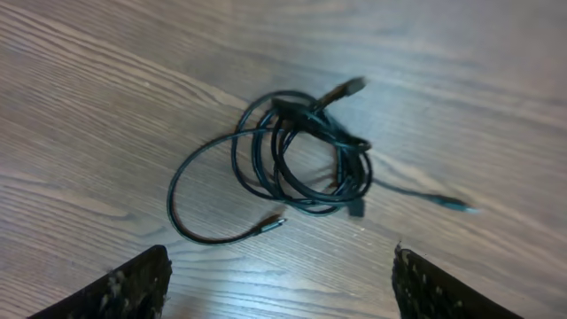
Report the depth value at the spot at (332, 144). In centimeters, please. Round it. ~29 centimeters
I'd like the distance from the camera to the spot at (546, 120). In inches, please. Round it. ~12 inches
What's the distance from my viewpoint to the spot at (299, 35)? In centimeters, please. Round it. ~28 centimeters
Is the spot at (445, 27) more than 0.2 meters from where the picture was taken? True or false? true
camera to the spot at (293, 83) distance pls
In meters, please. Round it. ~0.29 meters
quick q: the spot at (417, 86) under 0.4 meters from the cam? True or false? true
